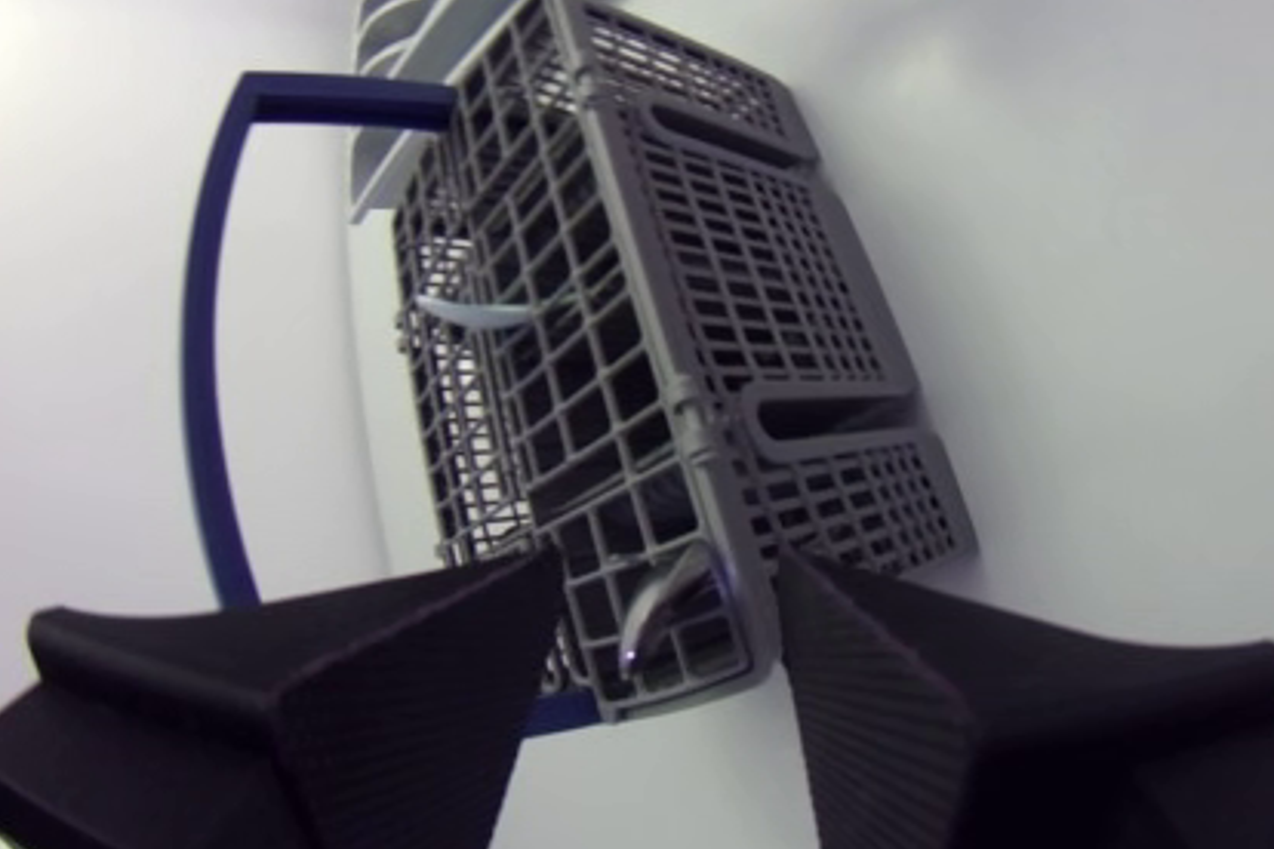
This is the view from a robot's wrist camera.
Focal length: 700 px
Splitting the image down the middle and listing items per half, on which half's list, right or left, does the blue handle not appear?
Right

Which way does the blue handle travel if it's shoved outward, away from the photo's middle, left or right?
Left

